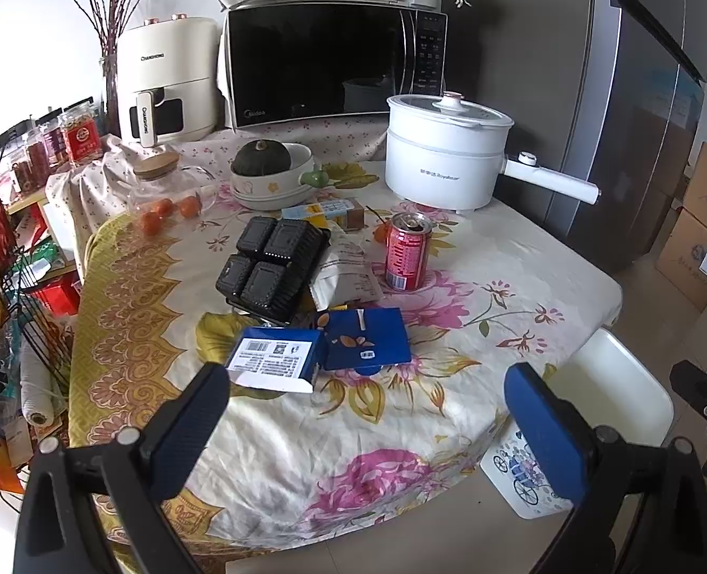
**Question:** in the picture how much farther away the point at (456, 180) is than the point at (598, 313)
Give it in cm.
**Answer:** 13.5 centimeters

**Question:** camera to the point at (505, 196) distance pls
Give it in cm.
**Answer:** 74.4 centimeters

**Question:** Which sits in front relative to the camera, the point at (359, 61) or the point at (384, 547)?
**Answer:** the point at (384, 547)

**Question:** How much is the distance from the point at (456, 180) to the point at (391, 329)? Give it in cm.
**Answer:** 30.6 centimeters

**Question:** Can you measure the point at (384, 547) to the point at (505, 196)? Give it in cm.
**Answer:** 81.3 centimeters

